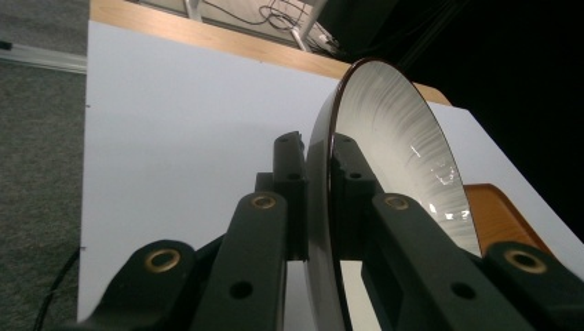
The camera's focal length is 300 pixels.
From the viewpoint of this photo, the surface at (389,95) is 7.5 in away.
From the viewpoint of this photo, the surface at (117,208) is 8.2 in away.
From the viewpoint of this photo, the surface at (294,58) is 20.5 in away.
